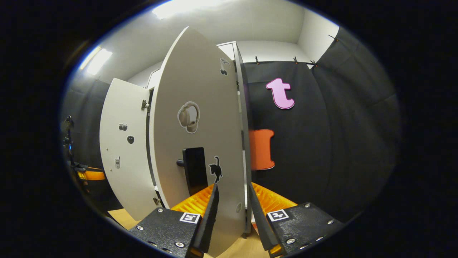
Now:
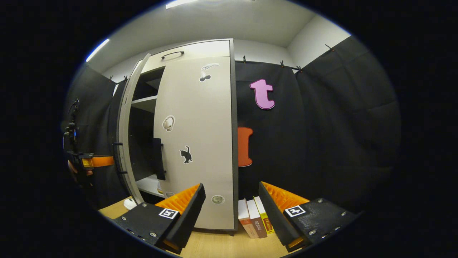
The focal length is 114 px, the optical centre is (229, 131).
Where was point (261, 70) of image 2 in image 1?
[276, 69]
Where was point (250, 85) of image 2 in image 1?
[267, 85]
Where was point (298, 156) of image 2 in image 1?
[322, 156]
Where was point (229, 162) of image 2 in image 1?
[242, 166]
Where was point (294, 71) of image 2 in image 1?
[309, 66]
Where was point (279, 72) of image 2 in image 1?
[294, 69]
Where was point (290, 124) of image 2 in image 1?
[312, 123]
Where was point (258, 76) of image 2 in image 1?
[274, 75]
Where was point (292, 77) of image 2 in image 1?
[308, 72]
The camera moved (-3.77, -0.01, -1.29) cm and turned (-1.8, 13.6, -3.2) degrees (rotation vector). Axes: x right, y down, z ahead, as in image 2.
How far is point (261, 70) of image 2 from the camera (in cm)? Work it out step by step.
Same point in image 1: (276, 69)
Lens distortion: too large to triangulate
Depth ~ 69.0 cm
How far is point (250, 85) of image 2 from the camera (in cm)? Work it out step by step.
Same point in image 1: (267, 85)
Lens distortion: too large to triangulate
Depth ~ 68.1 cm
